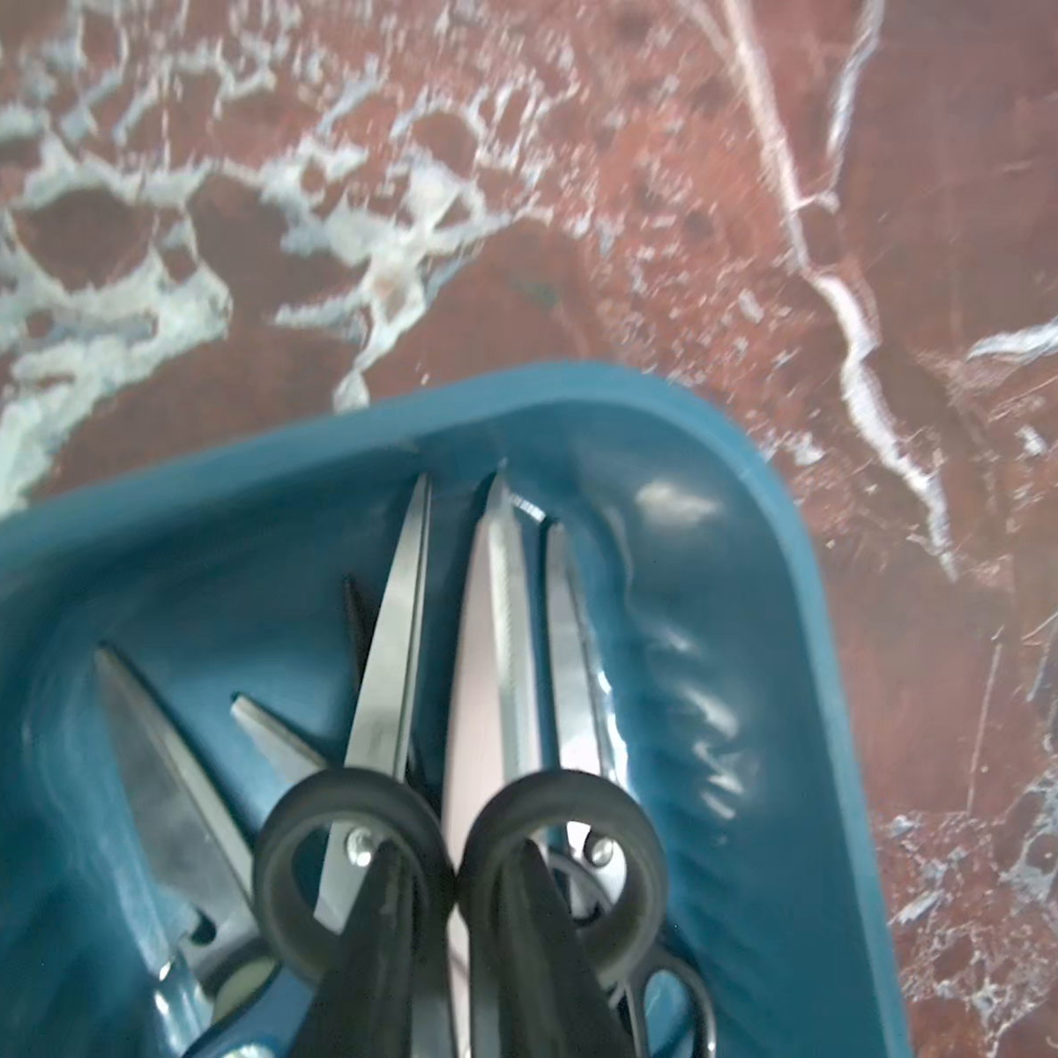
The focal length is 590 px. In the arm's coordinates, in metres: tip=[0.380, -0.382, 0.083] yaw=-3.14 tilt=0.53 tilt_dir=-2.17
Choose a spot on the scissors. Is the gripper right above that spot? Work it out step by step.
Scissors: pixel (193, 843)
Going straight down, the gripper lands at: (454, 860)
Error right in the image ≈ -0.044 m
Error up in the image ≈ -0.019 m (measured parallel to the ground, though from here the point appears above the landing spot)
Image right, in the arm's axes = (cos(yaw), sin(yaw)) = (cos(-3.14), sin(-3.14)) = (-1.000, -0.002)
Image up, in the arm's axes = (-sin(yaw), cos(yaw)) = (0.002, -1.000)
Move = error right × image right + error up × image up = -0.044 × (-1.000, -0.002) + (-0.019) × (0.002, -1.000) = (0.044, 0.019) m
Goal = tip + move = (0.380, -0.382) + (0.044, 0.019) = (0.424, -0.363) m
Distance to move = √(0.044² + 0.019²) = 0.048 m
Lined up (within 0.02 m)? 0.048 ≥ 0.02, so no
